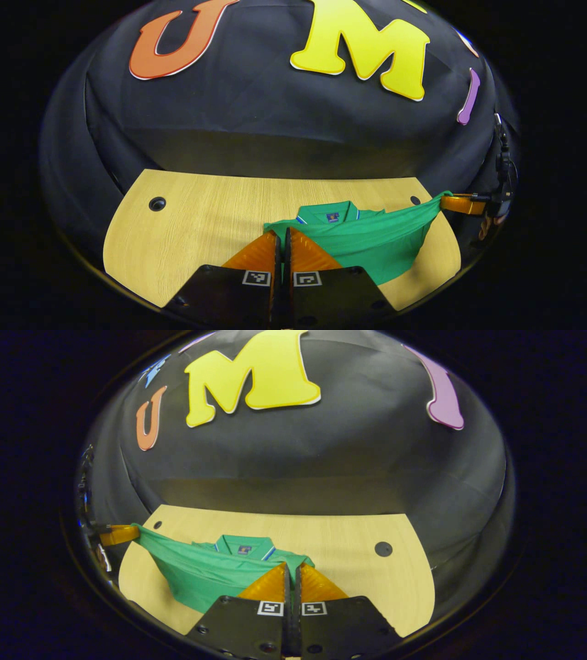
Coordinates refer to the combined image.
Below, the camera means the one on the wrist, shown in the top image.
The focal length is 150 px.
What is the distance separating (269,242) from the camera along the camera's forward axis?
0.371ft

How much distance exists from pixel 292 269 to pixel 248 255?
0.121ft

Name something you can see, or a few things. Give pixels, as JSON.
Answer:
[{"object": "shirt", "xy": [367, 238]}, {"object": "pale woodgrain table", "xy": [206, 215]}]

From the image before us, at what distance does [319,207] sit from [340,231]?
0.295 feet

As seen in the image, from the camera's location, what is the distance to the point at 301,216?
13.05 inches

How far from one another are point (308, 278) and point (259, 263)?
37mm

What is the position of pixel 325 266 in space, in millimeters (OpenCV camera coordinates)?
(23, 78, 78)

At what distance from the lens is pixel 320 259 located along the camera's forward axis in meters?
0.087

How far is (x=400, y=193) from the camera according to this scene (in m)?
0.442

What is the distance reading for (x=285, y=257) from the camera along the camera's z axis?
0.092 metres

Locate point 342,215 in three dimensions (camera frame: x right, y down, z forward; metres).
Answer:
(0.127, 0.137, 0.333)

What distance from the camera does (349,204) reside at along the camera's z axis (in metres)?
0.360

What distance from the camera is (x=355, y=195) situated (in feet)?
1.295

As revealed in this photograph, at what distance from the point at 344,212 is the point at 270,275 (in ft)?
1.044

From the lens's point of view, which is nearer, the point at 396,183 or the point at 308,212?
the point at 308,212

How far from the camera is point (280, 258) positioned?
0.299 feet
